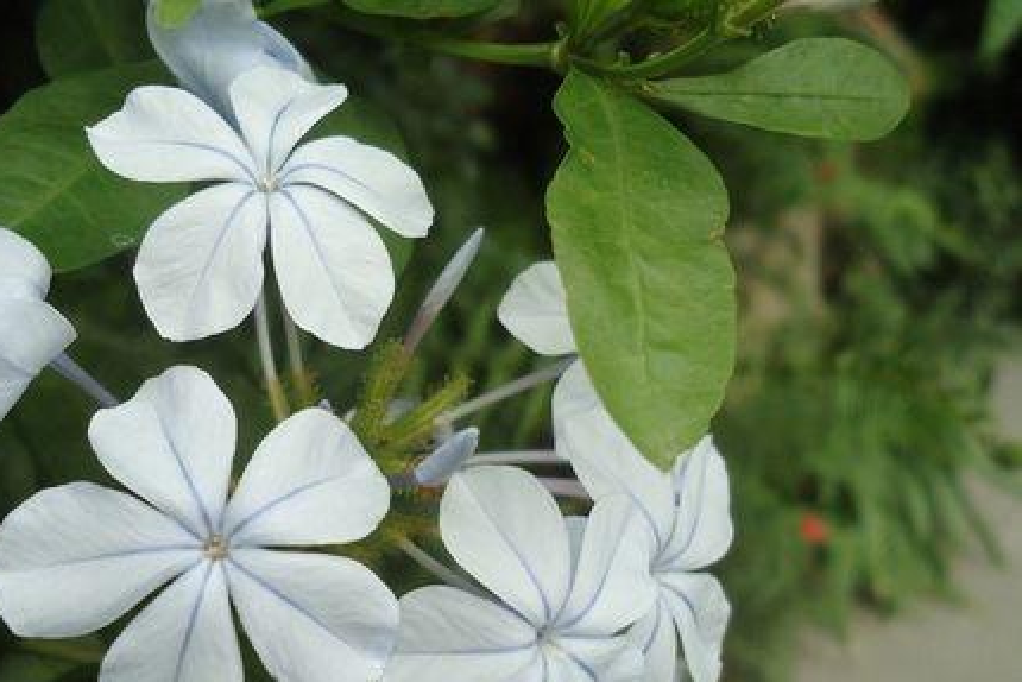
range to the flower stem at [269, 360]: 0.20 metres
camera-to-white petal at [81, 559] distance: 0.18 metres
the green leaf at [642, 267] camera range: 0.19 metres
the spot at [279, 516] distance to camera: 0.18 metres
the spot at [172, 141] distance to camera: 0.19 metres
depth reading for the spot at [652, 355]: 0.18 metres
